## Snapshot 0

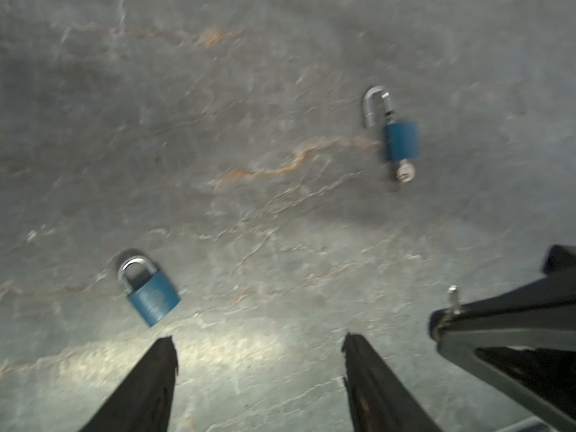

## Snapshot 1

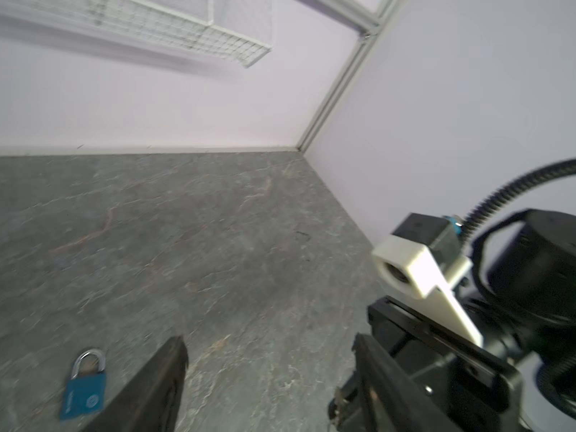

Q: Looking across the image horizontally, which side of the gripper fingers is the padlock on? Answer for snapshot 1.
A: left
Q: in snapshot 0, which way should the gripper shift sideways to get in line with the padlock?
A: left
